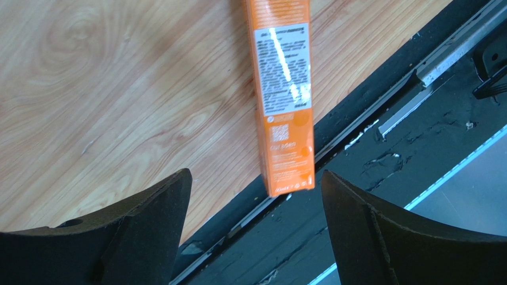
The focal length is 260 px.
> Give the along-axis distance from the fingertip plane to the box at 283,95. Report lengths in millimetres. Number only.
53
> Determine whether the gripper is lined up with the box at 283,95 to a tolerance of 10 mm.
no
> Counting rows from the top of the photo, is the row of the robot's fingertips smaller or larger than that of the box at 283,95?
larger
